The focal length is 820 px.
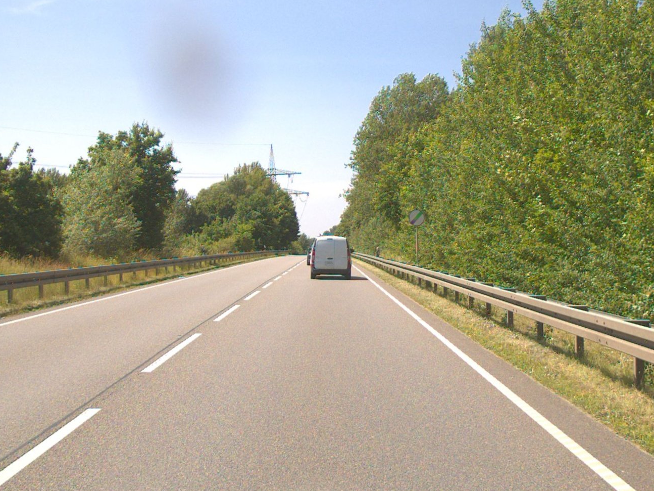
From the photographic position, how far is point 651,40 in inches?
649

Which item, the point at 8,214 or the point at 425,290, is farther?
the point at 8,214

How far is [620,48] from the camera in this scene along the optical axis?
16734mm

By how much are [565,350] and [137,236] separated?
39406mm

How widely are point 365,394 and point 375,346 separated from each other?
12.6 ft

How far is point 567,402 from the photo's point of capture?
25.8 ft

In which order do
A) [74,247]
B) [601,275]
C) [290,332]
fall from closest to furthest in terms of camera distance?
[290,332]
[601,275]
[74,247]

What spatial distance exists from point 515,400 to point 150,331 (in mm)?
7604

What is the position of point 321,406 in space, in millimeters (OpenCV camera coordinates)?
(-51, 1428, 7626)

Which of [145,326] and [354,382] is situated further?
[145,326]

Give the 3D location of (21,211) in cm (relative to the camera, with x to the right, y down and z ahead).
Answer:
(-1218, -131, 3270)

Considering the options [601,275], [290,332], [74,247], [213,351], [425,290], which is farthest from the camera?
[74,247]

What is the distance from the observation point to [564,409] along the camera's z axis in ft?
24.8

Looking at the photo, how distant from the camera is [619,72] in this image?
1898 cm

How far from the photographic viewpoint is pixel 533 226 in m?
19.3

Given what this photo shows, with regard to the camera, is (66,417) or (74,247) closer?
(66,417)

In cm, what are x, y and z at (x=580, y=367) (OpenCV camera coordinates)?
(298, 137, 953)

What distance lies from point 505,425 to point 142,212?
48868mm

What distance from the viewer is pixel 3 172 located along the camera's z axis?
3422 centimetres

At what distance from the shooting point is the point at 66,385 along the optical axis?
343 inches

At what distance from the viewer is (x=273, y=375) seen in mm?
9331

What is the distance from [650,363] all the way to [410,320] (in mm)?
8012

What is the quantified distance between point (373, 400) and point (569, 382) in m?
2.38
